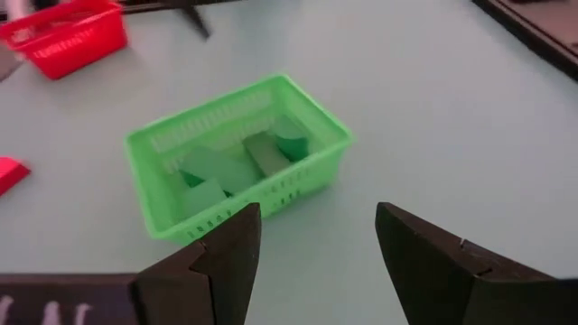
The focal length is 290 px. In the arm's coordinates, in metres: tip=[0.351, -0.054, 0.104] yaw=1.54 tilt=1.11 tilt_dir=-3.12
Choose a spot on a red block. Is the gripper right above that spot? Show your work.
Red block: at (14, 171)
Spot straight below the gripper: (323, 307)
Error right in the image ≈ -0.292 m
Error up in the image ≈ 0.123 m
Image right, in the arm's axes = (cos(yaw), sin(yaw)) = (cos(1.54), sin(1.54)) = (0.031, 1.000)
Image up, in the arm's axes = (-sin(yaw), cos(yaw)) = (-1.000, 0.031)
Move = error right × image right + error up × image up = -0.292 × (0.031, 1.000) + 0.123 × (-1.000, 0.031) = (-0.132, -0.288) m
Target = tip + move = (0.351, -0.054) + (-0.132, -0.288) = (0.219, -0.342) m
Length of the move = √((-0.132)² + (-0.288)²) = 0.317 m
Lined up (within 0.02 m)? 0.317 ≥ 0.02, so no
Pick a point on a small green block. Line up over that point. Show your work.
Small green block: at (292, 139)
Spot straight below the gripper: (323, 307)
Error right in the image ≈ -0.018 m
Error up in the image ≈ 0.122 m
Image right, in the arm's axes = (cos(yaw), sin(yaw)) = (cos(1.54), sin(1.54)) = (0.031, 1.000)
Image up, in the arm's axes = (-sin(yaw), cos(yaw)) = (-1.000, 0.031)
Move = error right × image right + error up × image up = -0.018 × (0.031, 1.000) + 0.122 × (-1.000, 0.031) = (-0.123, -0.014) m
Target = tip + move = (0.351, -0.054) + (-0.123, -0.014) = (0.228, -0.068) m
Length of the move = √((-0.123)² + (-0.014)²) = 0.124 m
Already lined up (within 0.02 m)? 0.124 ≥ 0.02, so no
